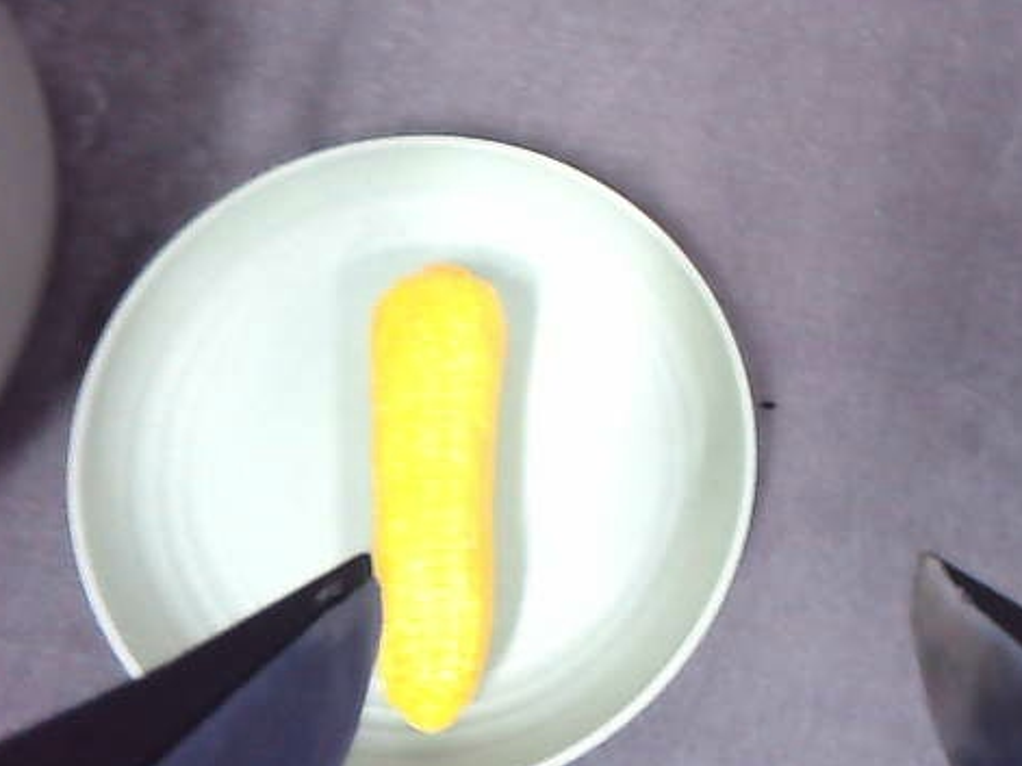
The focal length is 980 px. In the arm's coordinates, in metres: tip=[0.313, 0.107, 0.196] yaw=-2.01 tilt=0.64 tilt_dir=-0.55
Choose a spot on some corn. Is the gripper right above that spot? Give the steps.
Corn: pixel (437, 489)
Where the gripper would land: (595, 622)
Error right in the image ≈ -0.047 m
Error up in the image ≈ 0.034 m
Image right, in the arm's axes = (cos(yaw), sin(yaw)) = (cos(-2.01), sin(-2.01)) = (-0.425, -0.905)
Image up, in the arm's axes = (-sin(yaw), cos(yaw)) = (0.905, -0.425)
Move = error right × image right + error up × image up = -0.047 × (-0.425, -0.905) + 0.034 × (0.905, -0.425) = (0.051, 0.028) m
Goal = tip + move = (0.313, 0.107) + (0.051, 0.028) = (0.364, 0.135) m
Distance to move = √(0.051² + 0.028²) = 0.058 m
Lined up (within 0.02 m)? 0.058 ≥ 0.02, so no
